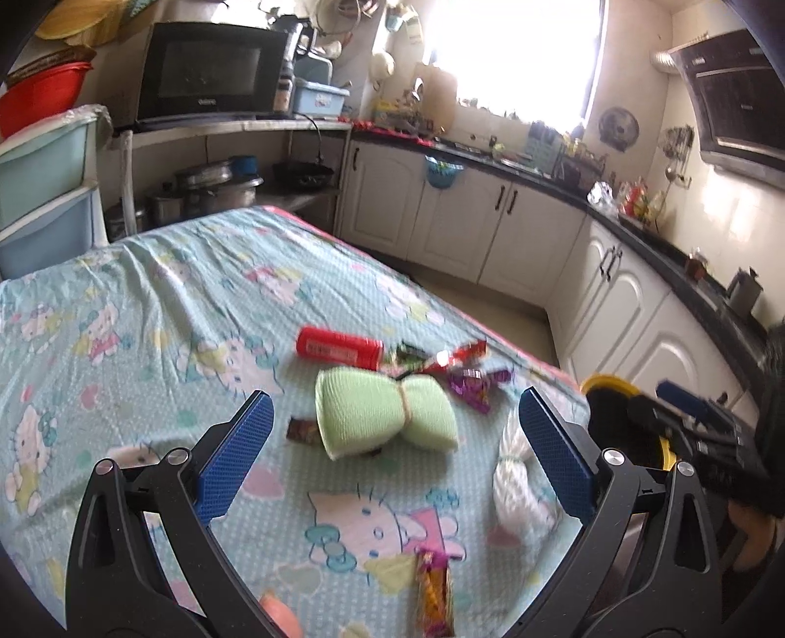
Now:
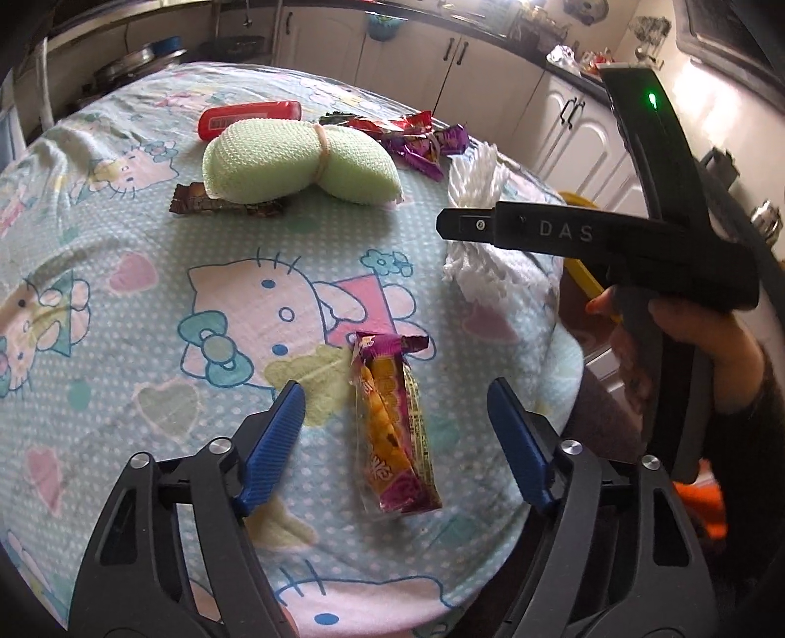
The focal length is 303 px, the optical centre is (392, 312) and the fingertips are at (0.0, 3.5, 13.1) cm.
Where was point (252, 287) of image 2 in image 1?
[355, 512]
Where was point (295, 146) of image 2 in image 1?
[386, 414]
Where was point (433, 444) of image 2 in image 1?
[456, 606]
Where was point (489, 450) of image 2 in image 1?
[489, 610]
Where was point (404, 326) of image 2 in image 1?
[449, 544]
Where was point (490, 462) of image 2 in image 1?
[488, 616]
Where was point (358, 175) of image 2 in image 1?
[430, 435]
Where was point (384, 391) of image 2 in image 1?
[434, 584]
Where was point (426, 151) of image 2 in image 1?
[479, 387]
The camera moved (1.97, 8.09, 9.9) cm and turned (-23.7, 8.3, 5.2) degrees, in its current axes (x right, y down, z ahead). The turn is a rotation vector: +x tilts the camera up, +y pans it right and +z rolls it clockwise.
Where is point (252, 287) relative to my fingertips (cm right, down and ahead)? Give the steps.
Match in image 1: (355, 512)
Lens distortion: too large to triangulate
Estimated depth ~ 14.0 cm
Right of the camera ~ -7.0 cm
Down from the camera ~ -1.3 cm
From the fingertips = (right, down, depth) - fingertips = (-7.0, -1.3, 14.0) - (0.0, 3.5, 13.1) = (-7.0, -4.8, 0.9) cm
Between the fingers? no
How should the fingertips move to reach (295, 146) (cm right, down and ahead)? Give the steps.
Match in image 1: (386, 414)
Lens distortion: too large to triangulate
Estimated depth ~ 15.1 cm
Right of the camera ~ -5.7 cm
Down from the camera ~ -9.7 cm
From the fingertips = (right, down, depth) - fingertips = (-5.7, -9.7, 15.1) - (0.0, 3.5, 13.1) = (-5.7, -13.2, 2.0) cm
Between the fingers? no
